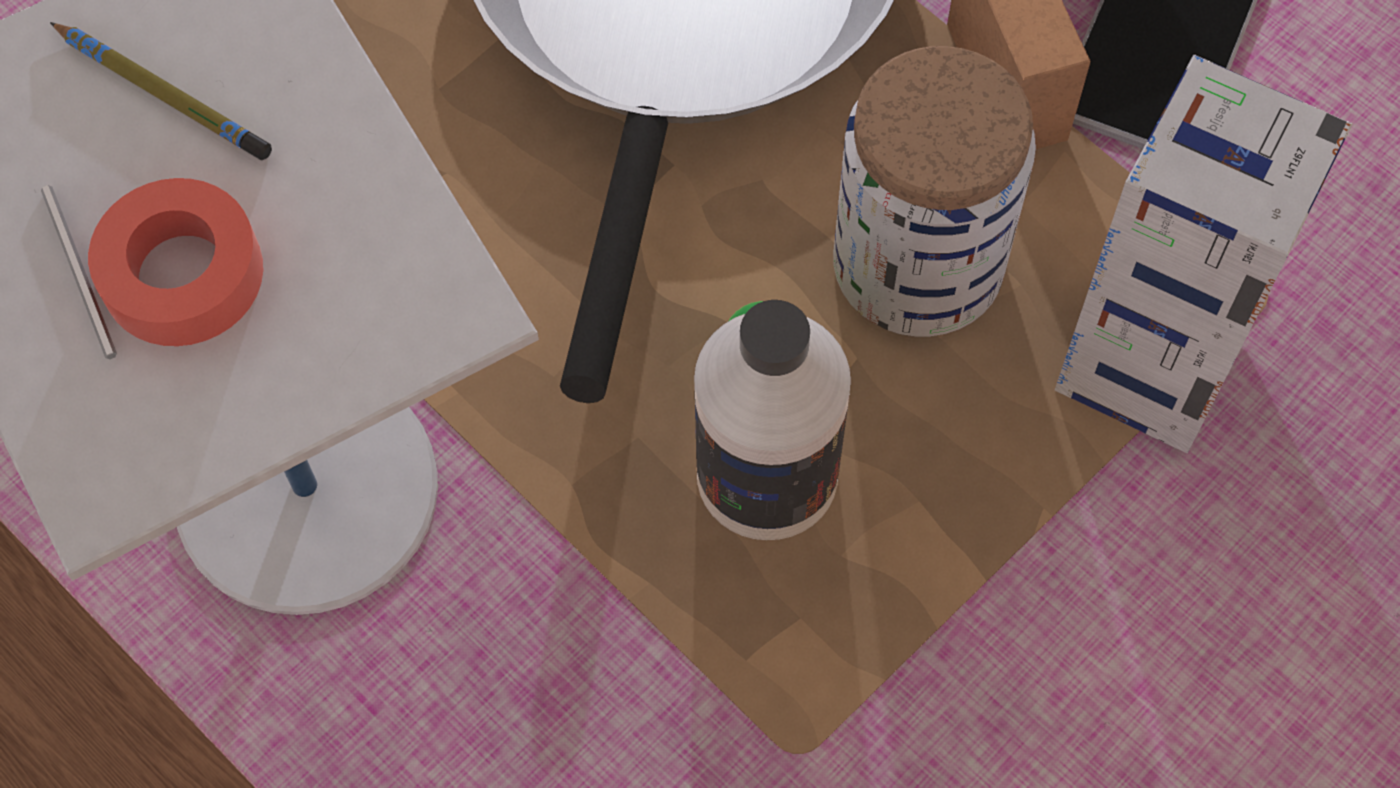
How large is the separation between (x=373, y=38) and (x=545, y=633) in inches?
13.87

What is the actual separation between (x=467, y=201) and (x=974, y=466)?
29.7 cm

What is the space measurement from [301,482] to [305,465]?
0.043ft

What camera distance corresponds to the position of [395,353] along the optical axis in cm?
76.5

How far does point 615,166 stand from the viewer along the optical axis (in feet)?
3.490

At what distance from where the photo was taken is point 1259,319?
1.078 metres

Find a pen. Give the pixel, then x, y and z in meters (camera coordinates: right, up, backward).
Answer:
(165, 91), at (-0.202, 0.114, -0.804)

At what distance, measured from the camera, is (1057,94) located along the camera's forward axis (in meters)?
1.072

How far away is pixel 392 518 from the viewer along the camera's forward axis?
1.028 meters

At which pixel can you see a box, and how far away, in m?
[1029,55], 1.054 m

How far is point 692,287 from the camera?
1086 mm

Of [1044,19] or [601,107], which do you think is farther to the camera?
[601,107]

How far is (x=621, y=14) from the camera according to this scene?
1152 mm

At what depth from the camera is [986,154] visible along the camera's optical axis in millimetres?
955

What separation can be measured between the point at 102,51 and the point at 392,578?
1.037ft

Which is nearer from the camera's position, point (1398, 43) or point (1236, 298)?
point (1236, 298)

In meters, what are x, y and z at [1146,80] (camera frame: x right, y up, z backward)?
(0.237, 0.166, -1.129)

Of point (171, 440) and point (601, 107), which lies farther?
point (601, 107)

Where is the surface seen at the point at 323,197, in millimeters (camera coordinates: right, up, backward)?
(-140, 73, -792)
